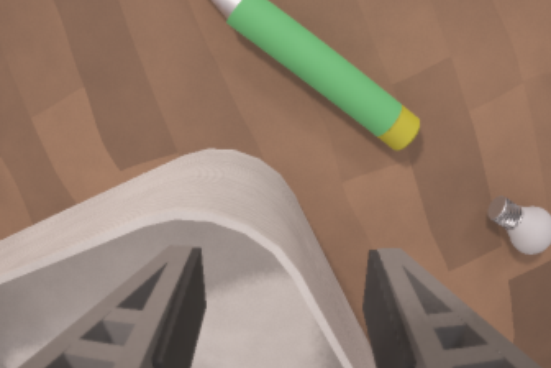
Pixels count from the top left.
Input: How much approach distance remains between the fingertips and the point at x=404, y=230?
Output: About 92 mm.
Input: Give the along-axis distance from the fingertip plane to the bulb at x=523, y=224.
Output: I'd say 75 mm.
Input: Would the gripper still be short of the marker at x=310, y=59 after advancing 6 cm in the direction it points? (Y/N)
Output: Y
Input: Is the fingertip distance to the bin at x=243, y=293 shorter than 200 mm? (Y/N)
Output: Y
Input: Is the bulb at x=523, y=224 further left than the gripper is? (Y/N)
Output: N
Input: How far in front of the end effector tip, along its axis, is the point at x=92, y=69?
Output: I'd say 92 mm.
